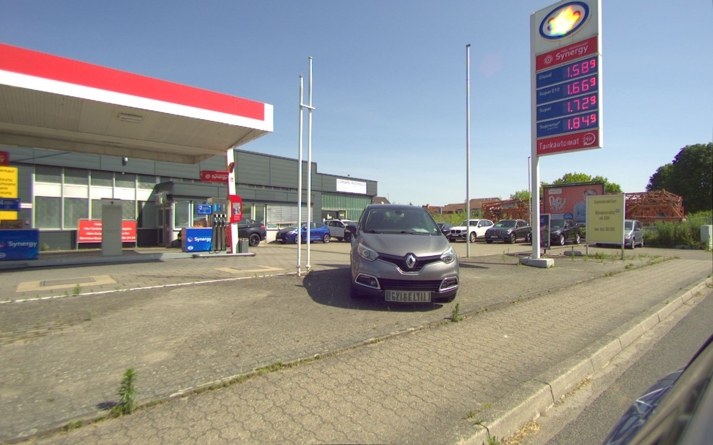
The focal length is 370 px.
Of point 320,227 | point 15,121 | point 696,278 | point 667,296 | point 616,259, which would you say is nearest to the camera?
point 667,296

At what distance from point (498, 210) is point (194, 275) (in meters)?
33.3

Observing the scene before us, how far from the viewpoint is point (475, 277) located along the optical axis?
8.19 meters

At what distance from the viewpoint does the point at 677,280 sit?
28.5 ft

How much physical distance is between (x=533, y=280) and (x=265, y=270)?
6444 mm

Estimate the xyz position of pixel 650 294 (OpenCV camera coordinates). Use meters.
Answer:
(5.66, 1.39, 6.99)

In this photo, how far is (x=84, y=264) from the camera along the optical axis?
36.3 feet

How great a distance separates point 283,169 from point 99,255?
1661 centimetres

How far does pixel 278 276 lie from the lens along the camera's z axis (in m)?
7.64

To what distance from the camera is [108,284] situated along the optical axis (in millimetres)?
7208

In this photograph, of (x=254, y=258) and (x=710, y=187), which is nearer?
(x=254, y=258)

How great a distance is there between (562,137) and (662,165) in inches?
3402

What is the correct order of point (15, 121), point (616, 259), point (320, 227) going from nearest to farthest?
point (15, 121) → point (616, 259) → point (320, 227)

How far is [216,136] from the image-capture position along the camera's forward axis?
1300cm

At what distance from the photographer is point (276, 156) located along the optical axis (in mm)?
27008

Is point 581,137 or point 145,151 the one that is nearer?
point 581,137

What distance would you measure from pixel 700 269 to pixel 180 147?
1708cm

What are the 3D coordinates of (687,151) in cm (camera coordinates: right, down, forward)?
(5769, -1108, 6336)

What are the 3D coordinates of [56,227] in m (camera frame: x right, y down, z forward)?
(-14.20, 0.43, 17.71)

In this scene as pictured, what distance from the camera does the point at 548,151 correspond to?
10518mm

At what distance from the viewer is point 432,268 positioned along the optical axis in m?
5.39

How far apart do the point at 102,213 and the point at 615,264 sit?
16.1 meters

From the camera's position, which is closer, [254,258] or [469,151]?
[469,151]
